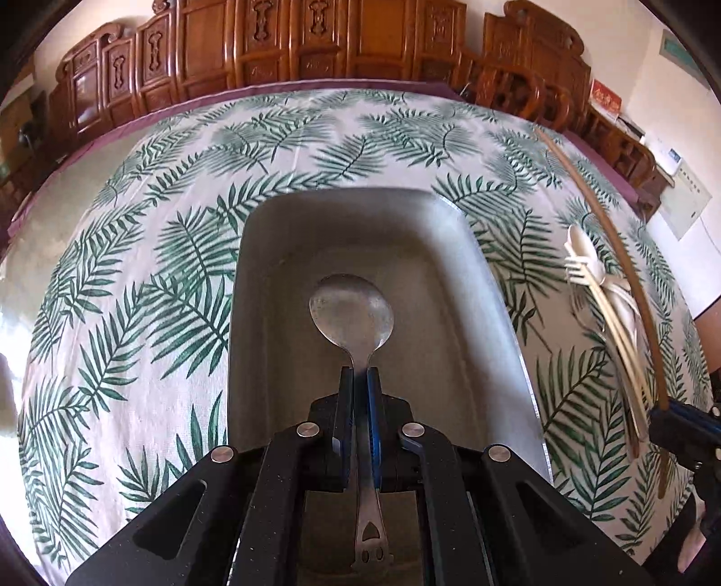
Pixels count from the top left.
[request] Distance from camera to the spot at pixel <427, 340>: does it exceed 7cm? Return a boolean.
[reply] true
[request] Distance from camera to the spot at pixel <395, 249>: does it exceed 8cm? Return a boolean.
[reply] true
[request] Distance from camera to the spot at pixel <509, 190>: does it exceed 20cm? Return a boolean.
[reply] true
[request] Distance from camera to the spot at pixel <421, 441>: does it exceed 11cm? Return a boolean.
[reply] false
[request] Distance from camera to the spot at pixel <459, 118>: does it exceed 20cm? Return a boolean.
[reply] true
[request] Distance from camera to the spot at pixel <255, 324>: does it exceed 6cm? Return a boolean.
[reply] true
